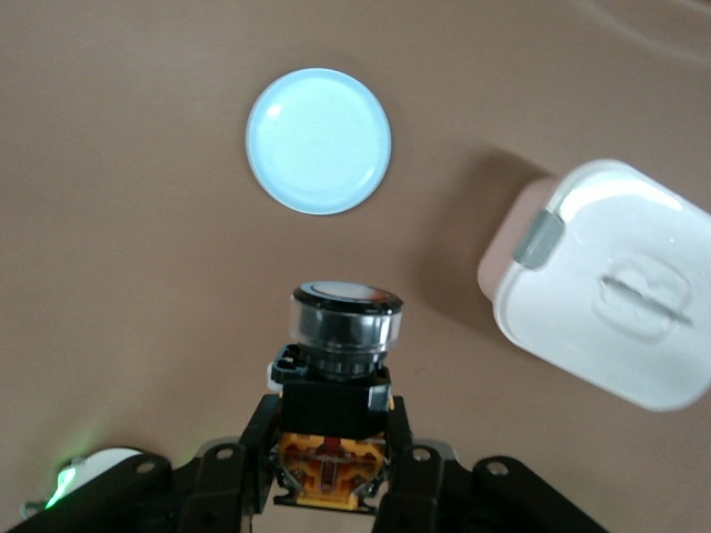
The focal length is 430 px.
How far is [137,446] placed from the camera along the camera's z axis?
2.215ft

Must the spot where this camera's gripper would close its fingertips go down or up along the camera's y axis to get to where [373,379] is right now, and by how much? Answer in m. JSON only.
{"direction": "up", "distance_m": 0.028}

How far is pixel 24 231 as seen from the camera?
0.574 m

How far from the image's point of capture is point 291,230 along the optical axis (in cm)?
60.8

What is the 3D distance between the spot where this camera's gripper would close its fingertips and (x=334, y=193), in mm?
463

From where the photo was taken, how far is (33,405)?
641mm

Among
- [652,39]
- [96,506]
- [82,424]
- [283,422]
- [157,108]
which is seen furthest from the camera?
[82,424]

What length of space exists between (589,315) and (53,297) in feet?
2.341

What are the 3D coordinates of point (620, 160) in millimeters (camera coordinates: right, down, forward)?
(384, -163, 628)

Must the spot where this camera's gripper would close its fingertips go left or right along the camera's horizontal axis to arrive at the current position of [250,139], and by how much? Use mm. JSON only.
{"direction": "left", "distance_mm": 130}

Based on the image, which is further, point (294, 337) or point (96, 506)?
point (294, 337)

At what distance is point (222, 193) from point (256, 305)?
6.57 inches

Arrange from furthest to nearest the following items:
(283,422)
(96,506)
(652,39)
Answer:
(652,39)
(283,422)
(96,506)

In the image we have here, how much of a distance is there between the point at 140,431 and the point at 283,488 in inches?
25.40

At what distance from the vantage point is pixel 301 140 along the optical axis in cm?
57.4

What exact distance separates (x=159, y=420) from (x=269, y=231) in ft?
1.141

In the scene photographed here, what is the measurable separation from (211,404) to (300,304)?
0.603m

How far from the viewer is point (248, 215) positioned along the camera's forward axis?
59.7cm

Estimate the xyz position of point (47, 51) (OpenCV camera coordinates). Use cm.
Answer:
(-38.1, -26.8, 52.2)

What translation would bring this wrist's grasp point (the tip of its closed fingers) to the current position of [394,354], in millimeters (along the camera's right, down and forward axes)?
(66, 68, 510)

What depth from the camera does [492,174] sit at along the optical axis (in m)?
0.615

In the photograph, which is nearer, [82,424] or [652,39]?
[652,39]

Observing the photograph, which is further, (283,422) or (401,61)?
(401,61)

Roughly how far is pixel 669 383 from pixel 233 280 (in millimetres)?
604

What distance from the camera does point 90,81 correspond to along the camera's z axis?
21.06 inches

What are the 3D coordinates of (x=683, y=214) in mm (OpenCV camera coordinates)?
(378, -66, 497)

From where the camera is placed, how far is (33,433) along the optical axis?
2.140 ft
